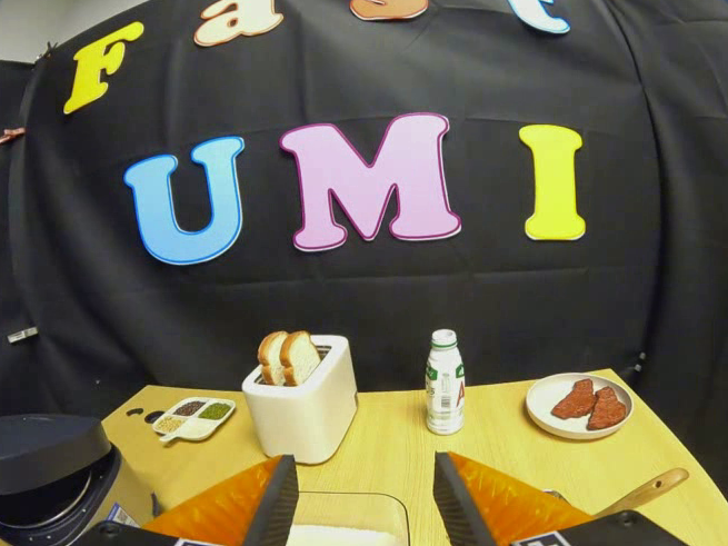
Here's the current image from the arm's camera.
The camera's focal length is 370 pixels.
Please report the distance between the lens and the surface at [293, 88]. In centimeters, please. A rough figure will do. 70
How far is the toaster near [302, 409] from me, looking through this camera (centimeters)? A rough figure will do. 45
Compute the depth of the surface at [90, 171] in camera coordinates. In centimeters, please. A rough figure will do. 72
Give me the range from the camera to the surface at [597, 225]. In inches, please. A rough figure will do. 29
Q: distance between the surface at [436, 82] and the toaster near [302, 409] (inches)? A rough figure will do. 32
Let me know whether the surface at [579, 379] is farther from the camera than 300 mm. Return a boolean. True
